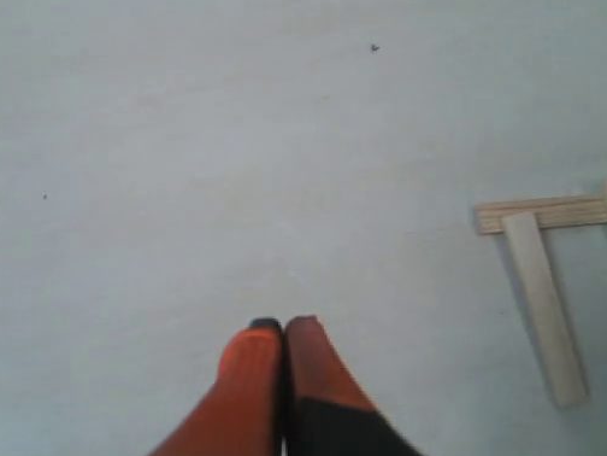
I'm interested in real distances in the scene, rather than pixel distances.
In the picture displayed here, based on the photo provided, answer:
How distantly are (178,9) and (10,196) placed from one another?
0.156 m

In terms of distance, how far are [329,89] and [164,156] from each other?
0.371 ft

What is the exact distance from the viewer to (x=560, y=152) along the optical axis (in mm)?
392

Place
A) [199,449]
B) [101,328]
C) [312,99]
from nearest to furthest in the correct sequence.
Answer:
[199,449], [101,328], [312,99]

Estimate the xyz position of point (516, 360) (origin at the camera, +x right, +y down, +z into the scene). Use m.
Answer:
(0.121, 0.075, 0.350)

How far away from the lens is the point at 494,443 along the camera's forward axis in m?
0.335

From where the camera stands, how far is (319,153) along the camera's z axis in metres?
0.364

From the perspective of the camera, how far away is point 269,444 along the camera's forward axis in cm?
7.8

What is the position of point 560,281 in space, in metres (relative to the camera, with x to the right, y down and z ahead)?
(0.154, 0.032, 0.368)

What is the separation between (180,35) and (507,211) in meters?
0.232

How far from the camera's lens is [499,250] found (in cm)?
36.6

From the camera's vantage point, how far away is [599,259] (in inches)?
14.78

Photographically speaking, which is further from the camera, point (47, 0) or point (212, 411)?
point (47, 0)

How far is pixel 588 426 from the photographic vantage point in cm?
34.6

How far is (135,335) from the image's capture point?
0.319 metres

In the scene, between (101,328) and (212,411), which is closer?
(212,411)

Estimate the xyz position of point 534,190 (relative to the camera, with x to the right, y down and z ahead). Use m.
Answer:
(0.145, -0.024, 0.381)

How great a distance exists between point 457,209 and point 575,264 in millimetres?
78

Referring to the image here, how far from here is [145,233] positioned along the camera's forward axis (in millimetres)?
334

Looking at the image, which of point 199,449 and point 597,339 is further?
point 597,339

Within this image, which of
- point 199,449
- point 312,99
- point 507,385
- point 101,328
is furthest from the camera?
point 312,99

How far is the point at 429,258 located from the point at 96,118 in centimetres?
21.5

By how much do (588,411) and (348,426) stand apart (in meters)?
0.319
